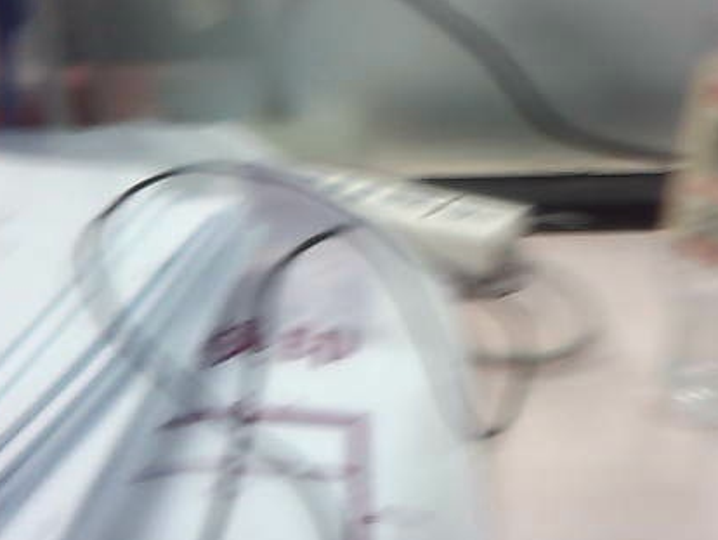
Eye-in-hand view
depth from camera for the spot at (172,410)
A. 18.7 centimetres
B. 34.1 centimetres
B
what depth is the spot at (352,243) at
A. 28.8 centimetres
B. 46.1 centimetres
B
which of the spot at (297,318) and the spot at (543,490) does the camera see from farther away
A. the spot at (297,318)
B. the spot at (543,490)
A
Tell me whether the spot at (59,520) is closer to the camera than the spot at (557,337).
A. Yes
B. No
A
what is distance of the spot at (420,134) to the camera
A. 35.3 centimetres
B. 267.5 centimetres
C. 136.3 centimetres
D. 69.4 centimetres
D
what's the real distance the spot at (420,134) to the spot at (172,410)
A. 14.8 centimetres
B. 41.9 centimetres
C. 21.0 centimetres
D. 29.6 centimetres
B
What's the distance between the spot at (557,337) and the spot at (352,243)?
A. 24.5 centimetres
B. 13.1 centimetres
B
